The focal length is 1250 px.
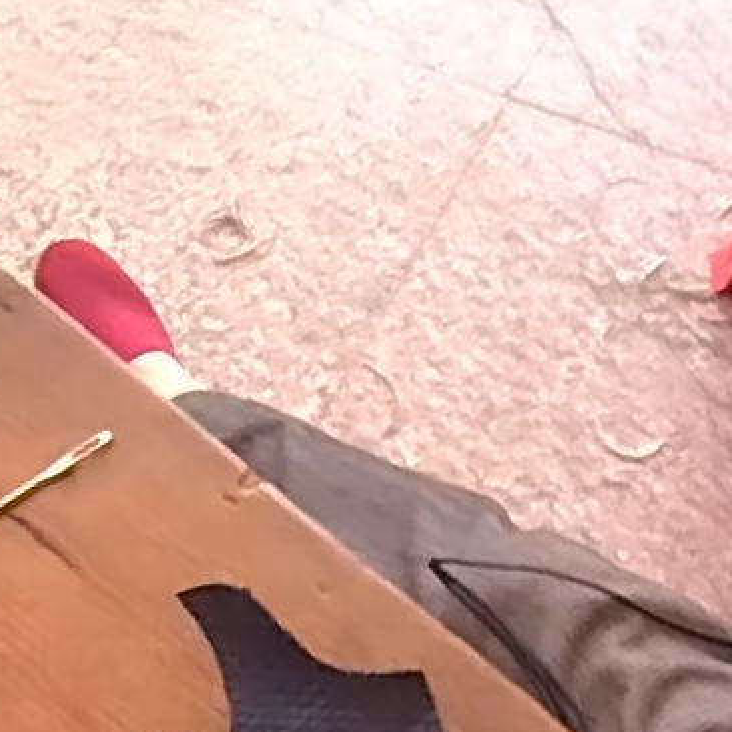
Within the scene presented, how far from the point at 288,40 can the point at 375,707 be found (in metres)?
0.85

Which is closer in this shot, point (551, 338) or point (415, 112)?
point (551, 338)

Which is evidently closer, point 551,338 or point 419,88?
point 551,338

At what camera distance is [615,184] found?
105.6 cm

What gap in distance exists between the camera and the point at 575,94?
1.11 meters

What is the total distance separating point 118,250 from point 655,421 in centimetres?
45.9

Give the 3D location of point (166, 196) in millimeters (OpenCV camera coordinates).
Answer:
(-170, -144, 1070)

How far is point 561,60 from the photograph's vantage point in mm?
1127

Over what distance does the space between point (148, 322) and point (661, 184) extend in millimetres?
446

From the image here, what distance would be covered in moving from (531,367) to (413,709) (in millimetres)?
569

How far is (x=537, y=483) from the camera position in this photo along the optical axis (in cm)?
92.0

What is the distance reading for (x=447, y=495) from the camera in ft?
2.19

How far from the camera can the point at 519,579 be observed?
0.53 meters

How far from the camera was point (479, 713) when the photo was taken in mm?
424

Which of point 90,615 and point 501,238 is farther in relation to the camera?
point 501,238

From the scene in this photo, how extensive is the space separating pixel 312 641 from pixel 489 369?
0.55 metres

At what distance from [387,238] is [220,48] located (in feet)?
0.88

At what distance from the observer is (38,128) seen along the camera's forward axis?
1118 mm

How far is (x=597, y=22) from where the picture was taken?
1.15 metres

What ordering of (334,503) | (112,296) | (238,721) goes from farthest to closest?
1. (112,296)
2. (334,503)
3. (238,721)

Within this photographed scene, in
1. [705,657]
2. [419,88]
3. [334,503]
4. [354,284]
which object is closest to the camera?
[705,657]

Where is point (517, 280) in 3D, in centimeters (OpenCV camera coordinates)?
(12.3, -6.9, 101.0)

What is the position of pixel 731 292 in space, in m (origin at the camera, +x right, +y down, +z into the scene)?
(0.289, -0.058, 0.985)
